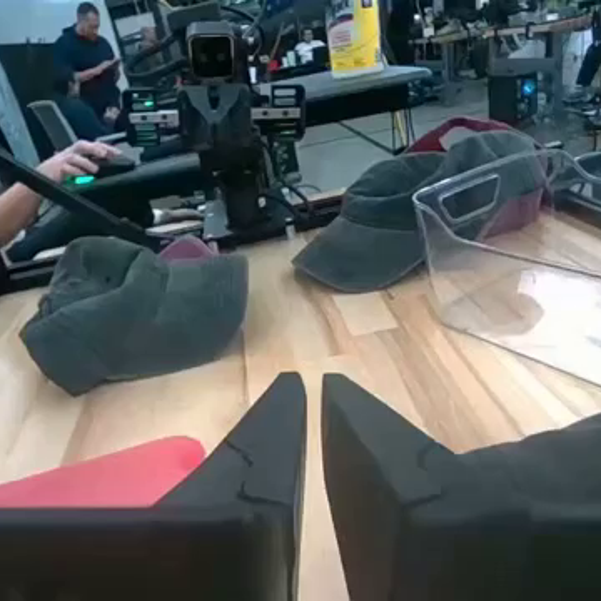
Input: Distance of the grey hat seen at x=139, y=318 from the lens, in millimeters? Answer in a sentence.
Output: The grey hat seen at x=139, y=318 is at a depth of 465 millimeters.
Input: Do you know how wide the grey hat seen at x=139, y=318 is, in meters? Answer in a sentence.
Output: Measured across, the grey hat seen at x=139, y=318 comes to 0.126 meters.
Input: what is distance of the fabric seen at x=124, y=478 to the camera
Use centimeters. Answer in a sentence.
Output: The distance from the camera to the fabric seen at x=124, y=478 is 26.5 centimeters.
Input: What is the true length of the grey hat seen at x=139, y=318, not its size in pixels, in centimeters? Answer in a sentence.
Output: The real-world length of the grey hat seen at x=139, y=318 comes to approximately 17.6 centimeters.
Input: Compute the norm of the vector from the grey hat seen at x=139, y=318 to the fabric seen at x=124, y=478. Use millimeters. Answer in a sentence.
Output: The grey hat seen at x=139, y=318 and the fabric seen at x=124, y=478 are 217 millimeters apart.
